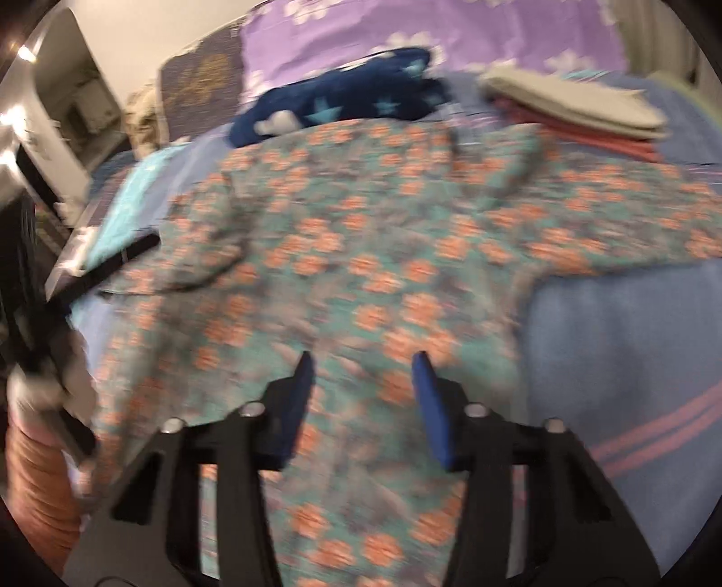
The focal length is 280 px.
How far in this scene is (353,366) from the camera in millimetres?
150

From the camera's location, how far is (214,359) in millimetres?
174

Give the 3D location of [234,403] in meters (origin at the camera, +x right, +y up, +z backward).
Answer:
(-0.080, -0.073, -0.149)

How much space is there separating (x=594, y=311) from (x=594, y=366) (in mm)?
33

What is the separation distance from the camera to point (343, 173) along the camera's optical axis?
25.5cm

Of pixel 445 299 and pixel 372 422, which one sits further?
pixel 445 299

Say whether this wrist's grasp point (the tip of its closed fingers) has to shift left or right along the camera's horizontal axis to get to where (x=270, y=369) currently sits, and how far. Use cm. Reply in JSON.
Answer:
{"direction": "left", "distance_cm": 5.8}

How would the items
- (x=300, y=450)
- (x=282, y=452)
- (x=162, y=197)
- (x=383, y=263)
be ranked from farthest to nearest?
(x=162, y=197), (x=383, y=263), (x=300, y=450), (x=282, y=452)

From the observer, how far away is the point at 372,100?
11.44 inches

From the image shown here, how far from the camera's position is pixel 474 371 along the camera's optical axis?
0.13 meters

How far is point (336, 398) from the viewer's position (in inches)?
5.56

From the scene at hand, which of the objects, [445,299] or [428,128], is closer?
[445,299]

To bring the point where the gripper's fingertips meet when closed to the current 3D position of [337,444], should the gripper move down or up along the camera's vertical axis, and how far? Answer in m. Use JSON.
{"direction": "down", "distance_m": 0.045}

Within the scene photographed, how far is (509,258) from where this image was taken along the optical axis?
0.488ft

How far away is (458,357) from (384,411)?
0.05m

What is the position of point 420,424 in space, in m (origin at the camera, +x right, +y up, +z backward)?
(0.029, -0.067, -0.122)

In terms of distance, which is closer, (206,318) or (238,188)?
(206,318)

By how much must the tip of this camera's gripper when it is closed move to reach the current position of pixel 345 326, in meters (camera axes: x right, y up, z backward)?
(-0.011, 0.012, -0.036)

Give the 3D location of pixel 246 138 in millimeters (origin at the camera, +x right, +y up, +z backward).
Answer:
(-202, 258, -405)

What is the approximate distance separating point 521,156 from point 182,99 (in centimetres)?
130.0

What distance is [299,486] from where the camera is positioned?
11.4 cm

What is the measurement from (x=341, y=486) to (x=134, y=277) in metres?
0.36

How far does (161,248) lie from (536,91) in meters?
0.48

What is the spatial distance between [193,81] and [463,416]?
4.435 feet

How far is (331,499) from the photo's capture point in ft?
0.35

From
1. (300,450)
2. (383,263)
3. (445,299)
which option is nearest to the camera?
(300,450)

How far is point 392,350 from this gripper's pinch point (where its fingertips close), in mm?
25
